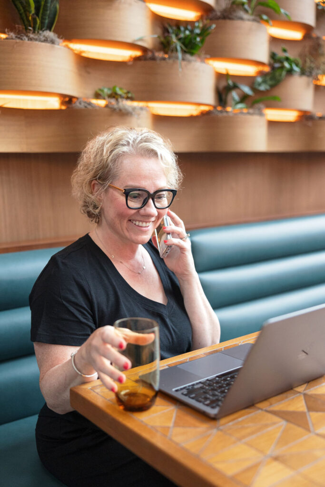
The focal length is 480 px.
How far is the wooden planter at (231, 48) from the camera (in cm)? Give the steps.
Edges: (202, 48), (269, 48)
True size ~ 33.0 cm
Apparent size = 269 - 202 = 67 px
Distance from the camera = focal length * true size / apparent size = 480 * 33.0 / 67 = 236.4 cm
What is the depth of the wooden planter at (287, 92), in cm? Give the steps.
Edges: (259, 92), (313, 97)
True size ~ 31.1 cm
Apparent size = sqrt((313 - 259)**2 + (97 - 92)**2) = 54 px
Distance from the camera = focal length * true size / apparent size = 480 * 31.1 / 54 = 276.4 cm
